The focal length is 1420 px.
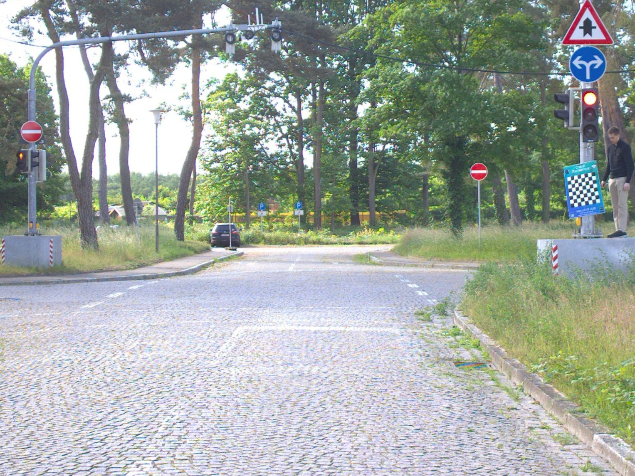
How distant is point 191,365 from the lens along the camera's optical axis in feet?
48.1

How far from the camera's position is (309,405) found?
38.4 feet

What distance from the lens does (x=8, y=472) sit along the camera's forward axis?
8.78 meters

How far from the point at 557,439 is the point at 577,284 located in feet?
29.5

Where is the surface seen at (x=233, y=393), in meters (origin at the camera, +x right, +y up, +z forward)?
(-0.73, -1.33, 12.35)

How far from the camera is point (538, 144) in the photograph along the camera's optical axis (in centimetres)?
5212

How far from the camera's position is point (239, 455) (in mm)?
9250

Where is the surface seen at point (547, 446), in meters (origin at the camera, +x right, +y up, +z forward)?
(1.66, -1.50, 10.26)

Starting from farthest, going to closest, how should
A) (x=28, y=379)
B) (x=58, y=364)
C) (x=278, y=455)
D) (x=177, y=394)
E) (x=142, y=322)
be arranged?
(x=142, y=322), (x=58, y=364), (x=28, y=379), (x=177, y=394), (x=278, y=455)

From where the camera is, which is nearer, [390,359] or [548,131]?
[390,359]

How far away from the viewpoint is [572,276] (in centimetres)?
2216

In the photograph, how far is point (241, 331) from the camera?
19221 mm

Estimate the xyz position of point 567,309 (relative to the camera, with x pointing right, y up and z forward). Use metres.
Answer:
(2.72, -0.77, 15.47)

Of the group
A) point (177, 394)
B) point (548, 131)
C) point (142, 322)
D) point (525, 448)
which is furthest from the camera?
point (548, 131)

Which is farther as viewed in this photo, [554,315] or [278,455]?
[554,315]

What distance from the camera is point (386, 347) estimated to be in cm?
1704

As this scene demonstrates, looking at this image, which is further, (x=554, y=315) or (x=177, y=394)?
(x=554, y=315)

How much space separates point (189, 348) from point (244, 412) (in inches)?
222

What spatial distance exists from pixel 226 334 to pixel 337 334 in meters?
1.48

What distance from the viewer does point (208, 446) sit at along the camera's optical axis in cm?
960

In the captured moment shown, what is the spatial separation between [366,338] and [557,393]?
19.7ft

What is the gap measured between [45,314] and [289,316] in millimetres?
4560

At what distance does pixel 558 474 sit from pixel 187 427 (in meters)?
2.80
